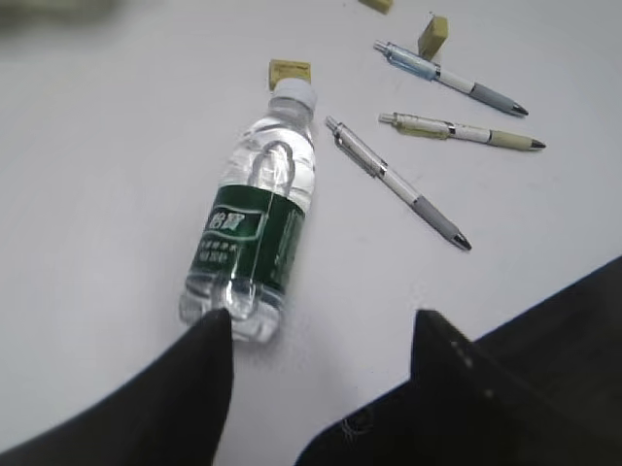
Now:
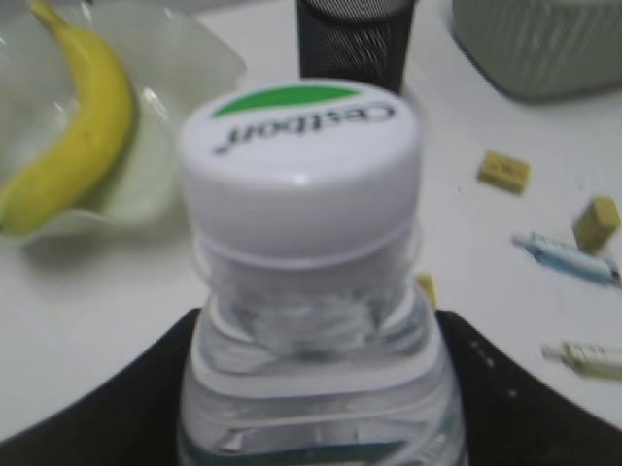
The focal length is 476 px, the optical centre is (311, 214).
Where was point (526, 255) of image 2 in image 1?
[381, 57]
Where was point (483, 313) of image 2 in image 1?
[345, 95]
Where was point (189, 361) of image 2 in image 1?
on the gripper
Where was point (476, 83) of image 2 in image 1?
out of view
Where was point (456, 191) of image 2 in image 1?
[337, 2]
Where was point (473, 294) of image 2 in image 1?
[340, 82]
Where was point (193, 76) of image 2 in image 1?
out of view
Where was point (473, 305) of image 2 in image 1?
[339, 90]
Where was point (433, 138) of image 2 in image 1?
out of view
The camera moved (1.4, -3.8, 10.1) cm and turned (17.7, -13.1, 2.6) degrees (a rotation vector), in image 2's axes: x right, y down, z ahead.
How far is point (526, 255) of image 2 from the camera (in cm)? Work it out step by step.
Match in image 1: (381, 57)
Lens distortion: small
Without the rotation = (381, 57) rotated by (-17.7, 13.1, -2.6) degrees = (488, 200)
Shift in y = 200 - 255 = -55 px
Pixels from centre = 200 - 214 = -14 px
Depth = (focal length · move down - pixels from centre · move ahead) / shift = (476 · (-3.8) - (-14) · 10.1) / (-55) = (-1808.8 - (-141.4)) / (-55) = -1667.4 / (-55) = 30.3 cm
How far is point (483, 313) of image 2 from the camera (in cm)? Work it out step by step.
Match in image 1: (345, 95)
Lens distortion: small
Without the rotation = (345, 95) rotated by (-17.7, 13.1, -2.6) degrees = (454, 239)
Shift in y = 239 - 313 = -74 px
Pixels from centre = 239 - 214 = 25 px
Depth = (focal length · move down - pixels from centre · move ahead) / shift = (476 · (-3.8) - 25 · 10.1) / (-74) = (-1808.8 - 252.5) / (-74) = -2061.3 / (-74) = 27.9 cm
